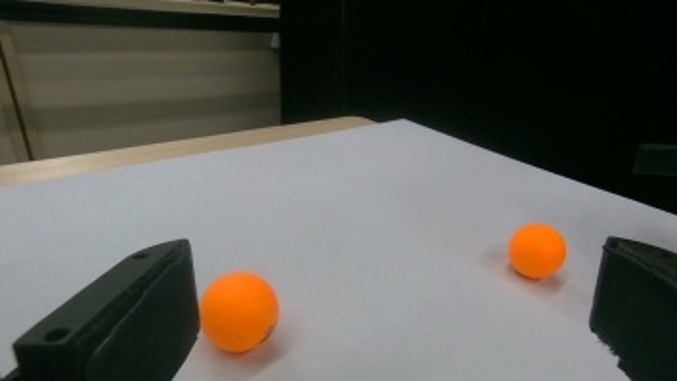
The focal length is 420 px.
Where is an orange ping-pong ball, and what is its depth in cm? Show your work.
Location: (240, 301)
Opposite edges: (240, 272), (240, 351)
Size in pixels = 351 - 272 = 79 px
Real size ~ 3.8 cm
Depth = focal length * real size / size in pixels = 420 * 3.8 / 79 = 20.2 cm
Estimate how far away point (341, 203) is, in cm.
38.2
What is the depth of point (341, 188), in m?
0.41
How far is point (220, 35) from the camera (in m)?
1.53
